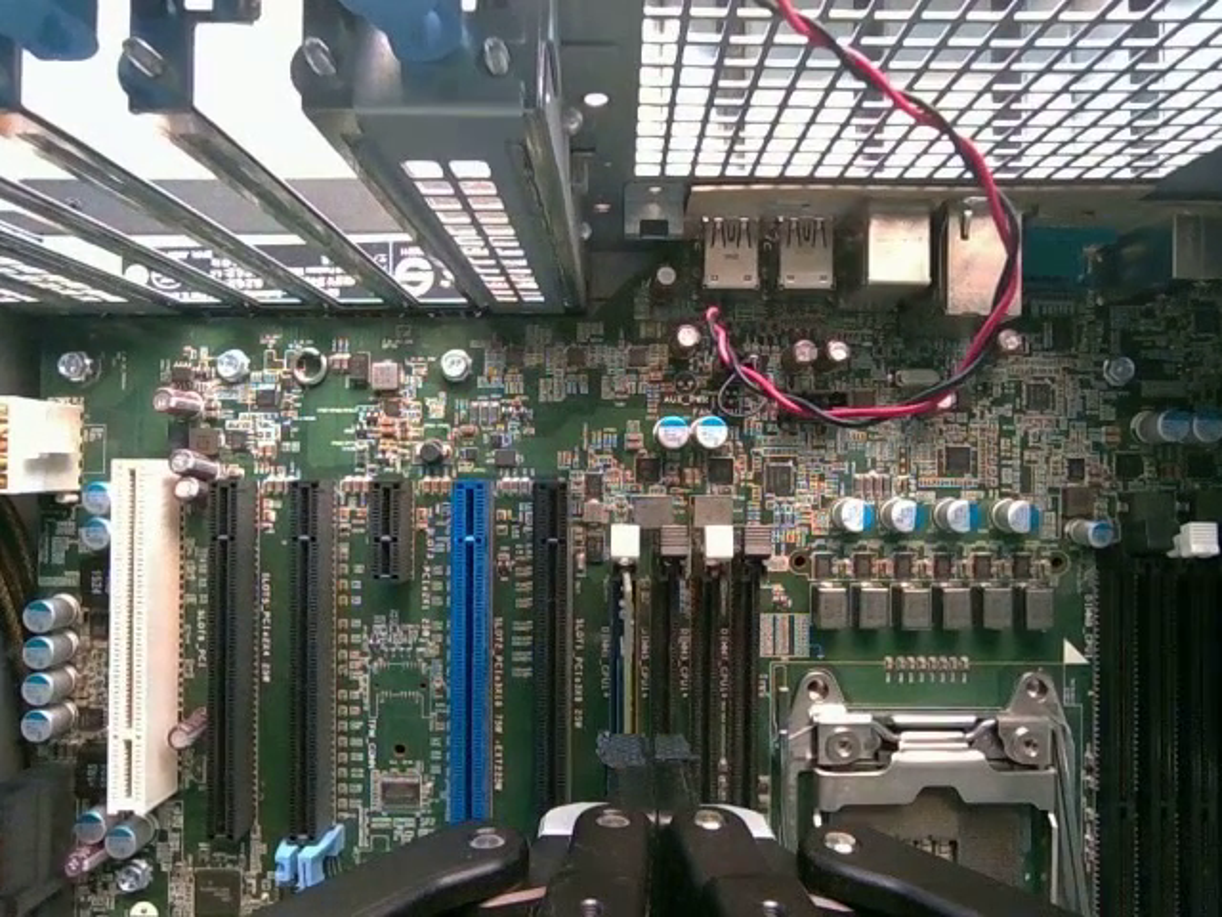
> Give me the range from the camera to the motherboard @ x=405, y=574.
7.3 in
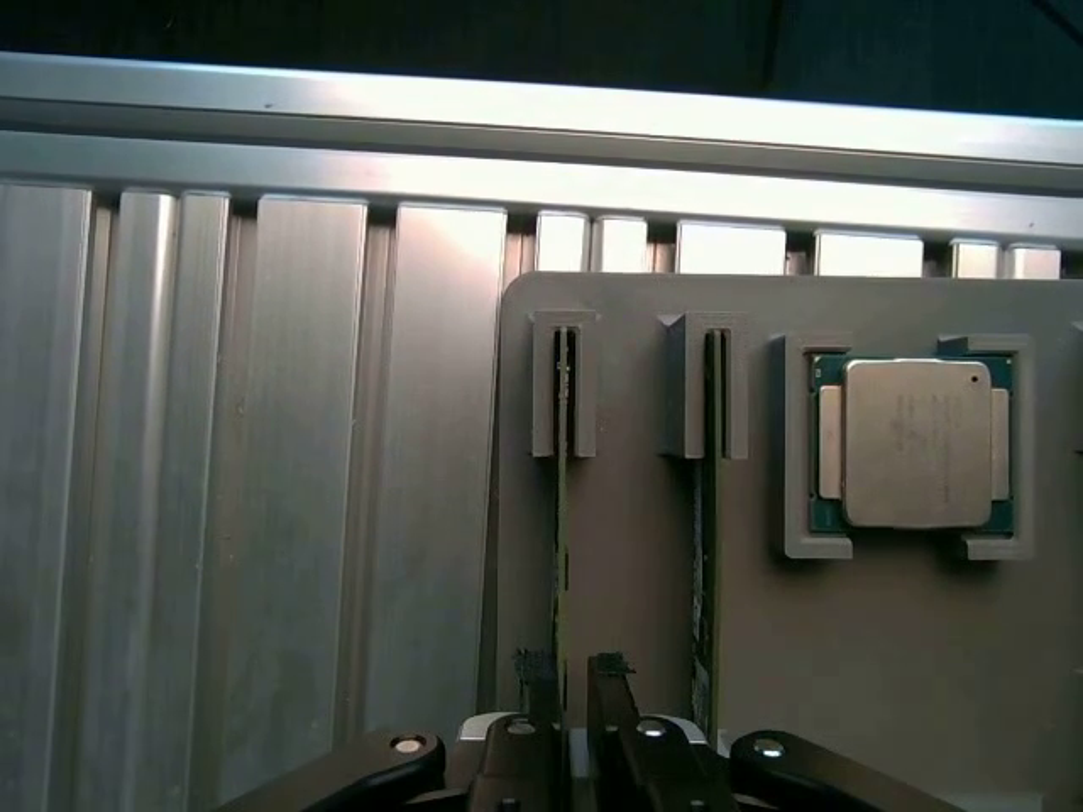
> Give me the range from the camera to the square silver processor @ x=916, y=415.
6.6 in
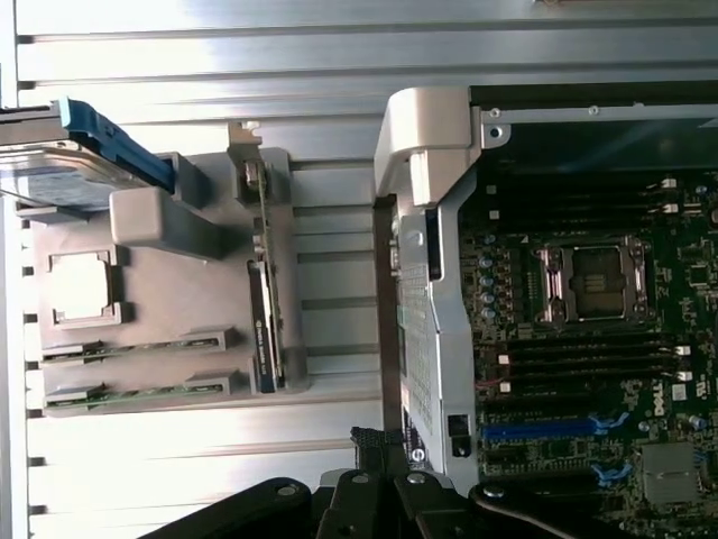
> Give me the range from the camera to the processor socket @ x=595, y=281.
14.3 in
